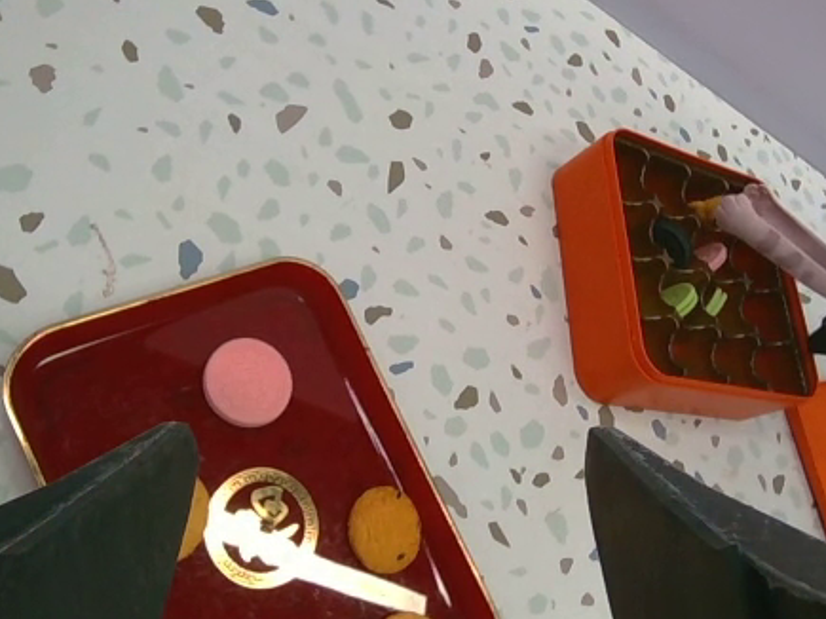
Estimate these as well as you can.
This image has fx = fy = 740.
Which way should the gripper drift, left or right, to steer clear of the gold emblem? Right
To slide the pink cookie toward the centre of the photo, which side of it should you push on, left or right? Left
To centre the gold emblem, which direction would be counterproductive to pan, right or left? Right
